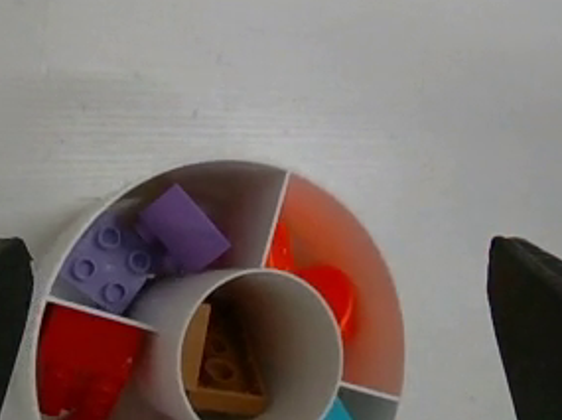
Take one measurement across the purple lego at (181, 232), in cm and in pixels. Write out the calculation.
True size ≈ 2.1 cm
Edge pixels: (163, 249), (203, 213)
Size in the image = √((203 − 163)² + (249 − 213)²) = 54 px
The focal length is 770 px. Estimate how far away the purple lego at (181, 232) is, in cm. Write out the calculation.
Distance = focal length × true size ÷ size in the image = 770 × 2.1 ÷ 54 = 29.9 cm
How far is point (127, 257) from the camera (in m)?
0.30
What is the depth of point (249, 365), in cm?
31.4
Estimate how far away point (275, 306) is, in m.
0.30
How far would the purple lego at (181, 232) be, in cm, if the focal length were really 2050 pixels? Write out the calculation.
Distance = focal length × true size ÷ size in the image = 2050 × 2.1 ÷ 54 = 79.7 cm
